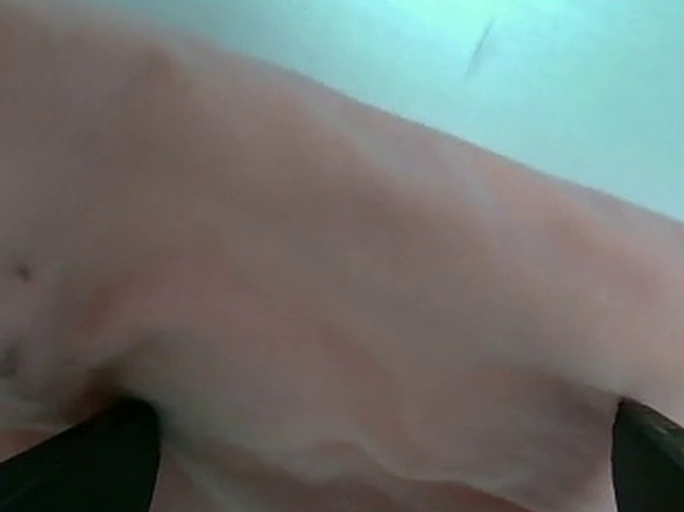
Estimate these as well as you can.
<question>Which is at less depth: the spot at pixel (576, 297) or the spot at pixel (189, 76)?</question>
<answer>The spot at pixel (189, 76)</answer>
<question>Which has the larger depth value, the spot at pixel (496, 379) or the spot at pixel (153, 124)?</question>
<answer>The spot at pixel (496, 379)</answer>
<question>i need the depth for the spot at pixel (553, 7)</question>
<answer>14.1 centimetres</answer>
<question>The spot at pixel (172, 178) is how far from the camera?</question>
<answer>13.8 centimetres</answer>
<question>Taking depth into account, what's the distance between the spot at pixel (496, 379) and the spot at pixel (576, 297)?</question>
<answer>2.2 centimetres</answer>
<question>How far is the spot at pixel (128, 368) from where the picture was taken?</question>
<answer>14.7 centimetres</answer>
